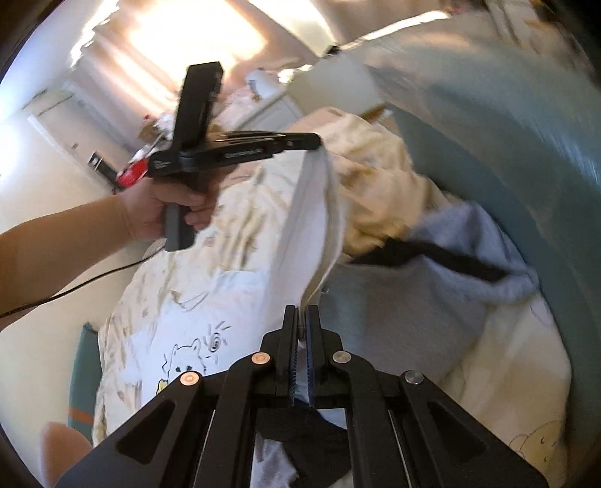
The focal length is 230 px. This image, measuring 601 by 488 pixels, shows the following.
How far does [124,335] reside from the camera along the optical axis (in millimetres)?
674

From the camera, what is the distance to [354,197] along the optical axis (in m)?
0.340

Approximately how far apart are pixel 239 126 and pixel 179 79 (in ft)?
2.413

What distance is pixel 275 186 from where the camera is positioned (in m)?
0.557

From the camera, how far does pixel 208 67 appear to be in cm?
14.4

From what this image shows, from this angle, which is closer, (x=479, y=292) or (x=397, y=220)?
(x=479, y=292)

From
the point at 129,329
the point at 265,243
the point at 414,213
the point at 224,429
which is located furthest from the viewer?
the point at 129,329

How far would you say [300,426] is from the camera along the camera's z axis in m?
0.201

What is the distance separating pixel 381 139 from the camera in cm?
41.1

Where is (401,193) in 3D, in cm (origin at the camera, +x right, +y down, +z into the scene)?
(14.0, -7.7, 28.8)

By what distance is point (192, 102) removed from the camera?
15.8 cm

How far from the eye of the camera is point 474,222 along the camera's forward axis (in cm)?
15.5

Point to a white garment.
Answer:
(308,210)

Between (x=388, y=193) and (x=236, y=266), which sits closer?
(x=388, y=193)

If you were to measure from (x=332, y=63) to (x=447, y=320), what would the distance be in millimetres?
1784

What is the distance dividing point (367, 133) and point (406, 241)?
14.46 inches

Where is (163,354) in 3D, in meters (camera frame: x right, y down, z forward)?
(-0.350, 0.270, 0.480)

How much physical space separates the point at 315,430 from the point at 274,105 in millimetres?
1354
